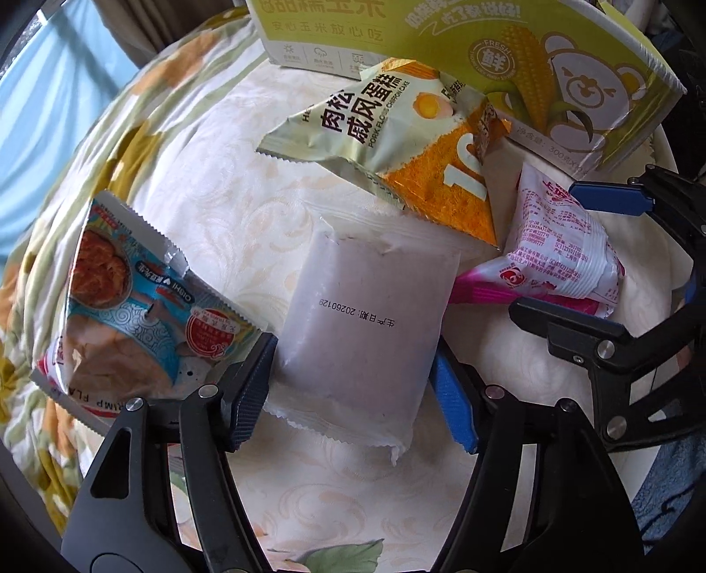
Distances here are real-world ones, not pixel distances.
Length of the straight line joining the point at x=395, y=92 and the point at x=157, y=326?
154 mm
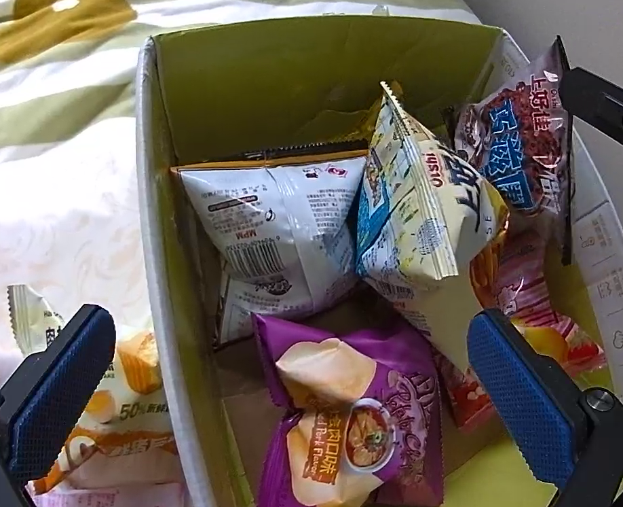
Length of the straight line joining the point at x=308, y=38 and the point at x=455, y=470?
331 mm
